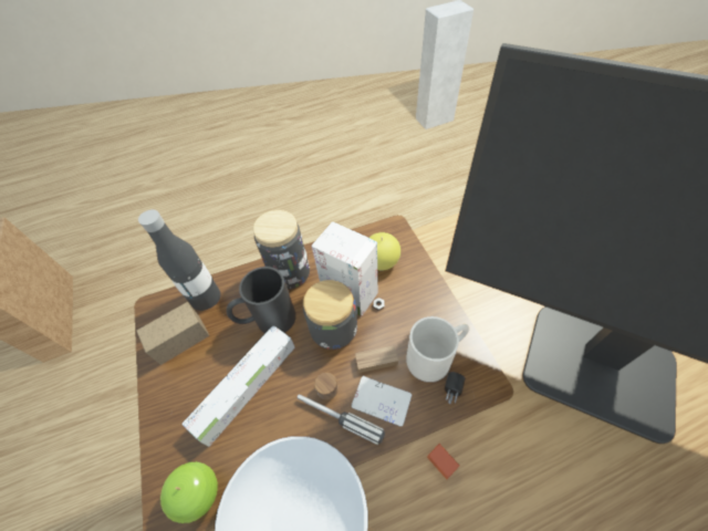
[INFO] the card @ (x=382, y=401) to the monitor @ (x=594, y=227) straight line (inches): 15.5
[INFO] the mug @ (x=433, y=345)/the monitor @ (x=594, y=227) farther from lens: mug
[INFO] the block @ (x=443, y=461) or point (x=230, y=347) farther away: point (x=230, y=347)
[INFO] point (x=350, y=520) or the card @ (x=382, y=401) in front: point (x=350, y=520)
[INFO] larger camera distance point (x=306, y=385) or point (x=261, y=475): point (x=306, y=385)
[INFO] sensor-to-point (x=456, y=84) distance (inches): 91.4
